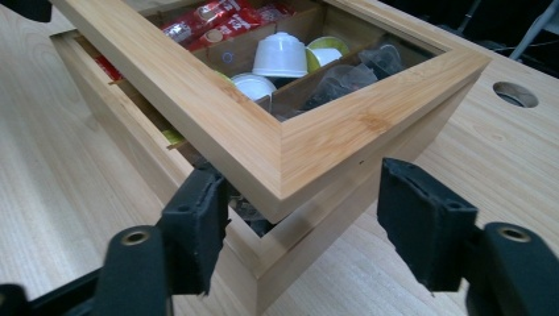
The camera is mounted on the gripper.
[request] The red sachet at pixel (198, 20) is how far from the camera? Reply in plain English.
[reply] That's 244 mm.
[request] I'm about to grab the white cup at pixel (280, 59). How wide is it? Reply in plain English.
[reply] The white cup at pixel (280, 59): about 39 mm.
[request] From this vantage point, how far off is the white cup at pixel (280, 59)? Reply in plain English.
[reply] Maybe 221 mm.
